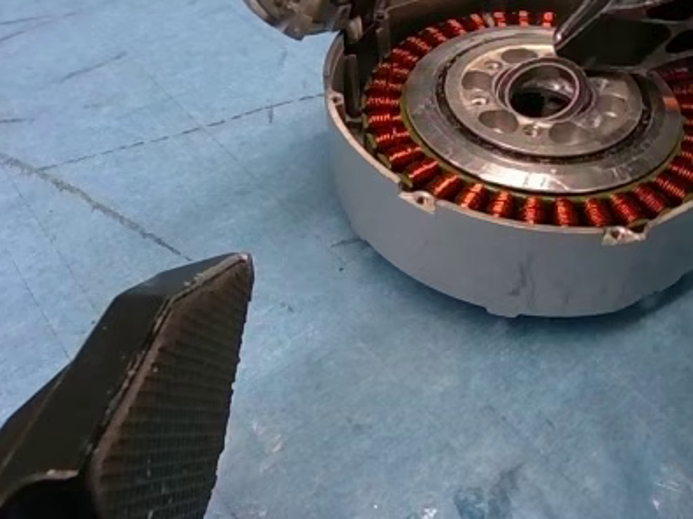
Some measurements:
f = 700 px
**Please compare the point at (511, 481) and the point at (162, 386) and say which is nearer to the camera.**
point at (162, 386)

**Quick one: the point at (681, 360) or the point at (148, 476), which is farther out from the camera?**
point at (681, 360)

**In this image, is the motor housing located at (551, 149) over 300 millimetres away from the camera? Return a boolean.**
False

